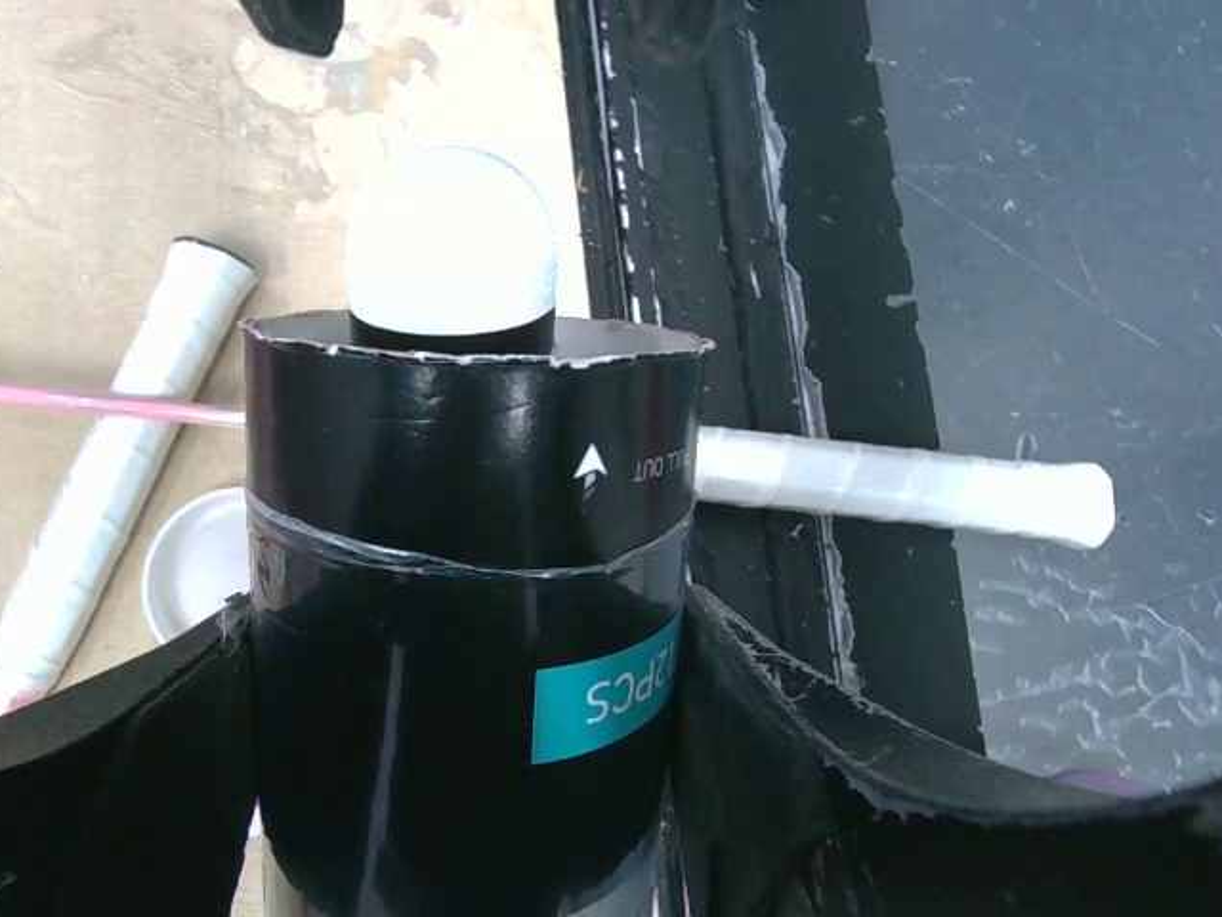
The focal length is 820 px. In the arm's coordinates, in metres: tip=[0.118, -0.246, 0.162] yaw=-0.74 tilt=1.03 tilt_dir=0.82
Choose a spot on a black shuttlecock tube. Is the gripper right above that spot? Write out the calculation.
Black shuttlecock tube: pixel (476, 480)
Where the gripper would land: (490, 605)
Offset right in the image ≈ 0.001 m
Offset up in the image ≈ 0.011 m
Image right, in the arm's axes = (cos(yaw), sin(yaw)) = (cos(-0.74), sin(-0.74)) = (0.738, -0.674)
Image up, in the arm's axes = (-sin(yaw), cos(yaw)) = (0.674, 0.738)
Move = offset right × image right + offset up × image up = 0.001 × (0.738, -0.674) + 0.011 × (0.674, 0.738) = (0.008, 0.007) m
Goal = tip + move = (0.118, -0.246) + (0.008, 0.007) = (0.126, -0.239) m
Distance to move = √(0.008² + 0.007²) = 0.011 m
Lined up (within 0.02 m)? 0.011 < 0.02, so yes
